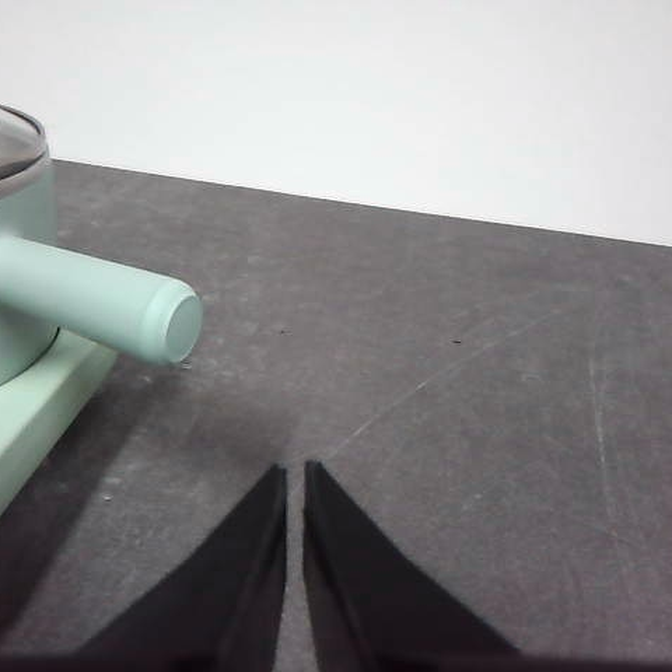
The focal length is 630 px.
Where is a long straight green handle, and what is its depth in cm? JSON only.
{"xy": [136, 311], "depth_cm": 21.5}
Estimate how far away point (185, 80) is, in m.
0.69
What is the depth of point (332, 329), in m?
0.46
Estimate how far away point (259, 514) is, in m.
0.10
